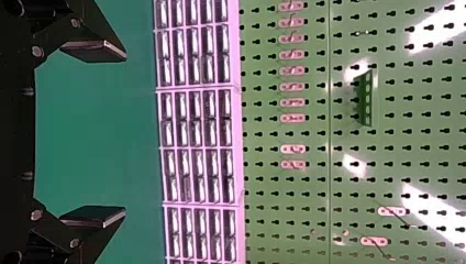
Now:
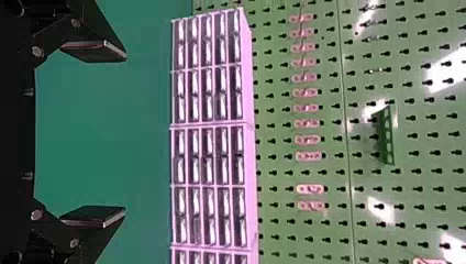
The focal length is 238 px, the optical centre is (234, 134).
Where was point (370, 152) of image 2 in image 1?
[350, 114]
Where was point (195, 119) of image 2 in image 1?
[181, 82]
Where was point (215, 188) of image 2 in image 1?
[204, 150]
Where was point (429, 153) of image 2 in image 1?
[402, 115]
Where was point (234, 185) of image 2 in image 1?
[222, 146]
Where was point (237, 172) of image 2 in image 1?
[225, 134]
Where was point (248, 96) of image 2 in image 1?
[236, 59]
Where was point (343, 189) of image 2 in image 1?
[323, 149]
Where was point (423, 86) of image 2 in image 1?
[405, 50]
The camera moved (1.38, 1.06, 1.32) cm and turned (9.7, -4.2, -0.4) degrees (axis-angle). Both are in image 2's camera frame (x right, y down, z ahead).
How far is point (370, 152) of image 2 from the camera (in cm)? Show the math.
Match in image 1: (350, 114)
Lens distortion: small
With the camera's turn undone = (350, 114) rotated by (-9.7, 4.2, 0.4) degrees = (373, 155)
Shift in x = 373 − 370 = 3 px, too small to triangulate
Depth by eye ≈ 69.2 cm
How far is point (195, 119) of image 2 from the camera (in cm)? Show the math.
Match in image 1: (181, 82)
Lens distortion: small
With the camera's turn undone = (181, 82) rotated by (-9.7, 4.2, 0.4) degrees = (200, 123)
Shift in x = 200 − 195 = 5 px, too small to triangulate
Depth by eye ≈ 67.4 cm
